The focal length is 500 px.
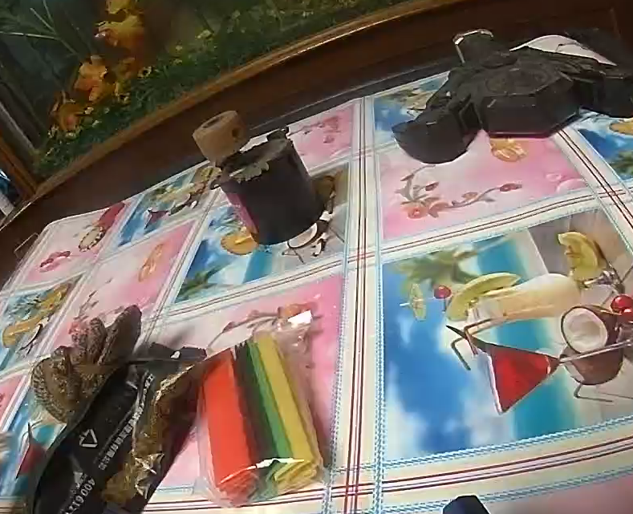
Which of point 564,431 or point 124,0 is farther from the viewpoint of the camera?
point 124,0

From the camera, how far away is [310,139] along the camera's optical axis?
0.487m

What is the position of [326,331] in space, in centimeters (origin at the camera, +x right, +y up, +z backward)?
(0.5, -3.8, -25.1)

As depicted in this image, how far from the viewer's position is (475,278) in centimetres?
23.7

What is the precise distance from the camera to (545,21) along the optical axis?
0.996m

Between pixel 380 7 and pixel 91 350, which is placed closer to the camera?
pixel 91 350

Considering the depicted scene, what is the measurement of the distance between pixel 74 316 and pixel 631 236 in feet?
1.429

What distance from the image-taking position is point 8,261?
1.406m

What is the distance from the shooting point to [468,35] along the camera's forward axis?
46.3 cm

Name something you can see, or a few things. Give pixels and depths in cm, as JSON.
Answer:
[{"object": "black snack bag", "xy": [104, 440], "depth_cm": 20.7}]

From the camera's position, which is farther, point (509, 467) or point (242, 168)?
point (242, 168)

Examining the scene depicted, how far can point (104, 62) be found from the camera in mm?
1201

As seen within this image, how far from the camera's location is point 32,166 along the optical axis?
1.404 metres

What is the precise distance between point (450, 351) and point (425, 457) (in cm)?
5.3

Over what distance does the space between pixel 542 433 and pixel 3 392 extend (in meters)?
0.425

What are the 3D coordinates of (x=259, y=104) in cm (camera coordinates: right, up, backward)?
(-13.4, 38.7, -120.3)

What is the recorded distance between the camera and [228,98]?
119.7cm

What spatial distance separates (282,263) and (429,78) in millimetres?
308
